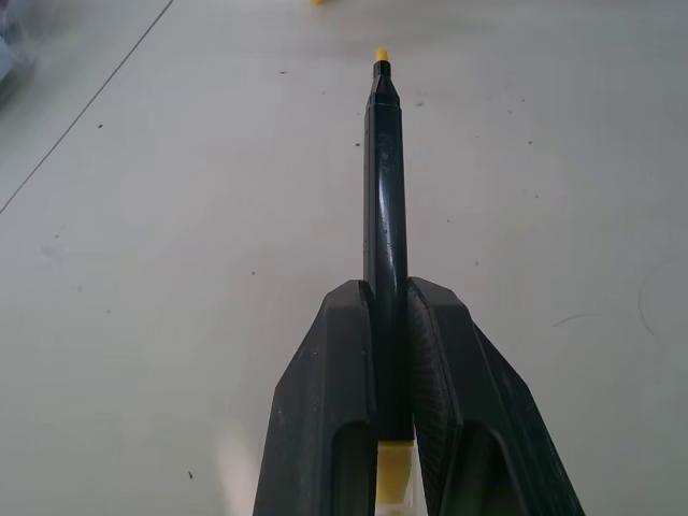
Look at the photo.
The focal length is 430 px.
- camera-to-spot at <390, 458> distance: 8.5cm
- depth of the barrel near <385, 214>: 10.1cm
- more distant: the spot at <386, 247> or the spot at <340, 41>: the spot at <340, 41>
- the spot at <347, 295> distance to camera: 8.7cm
- farther from camera (the spot at <271, 454> vs the spot at <47, 178>): the spot at <47, 178>
- the spot at <441, 410> depth from viewpoint: 6.3cm
- straight-line distance the barrel near <385, 214> to the spot at <441, 410>: 5.0cm
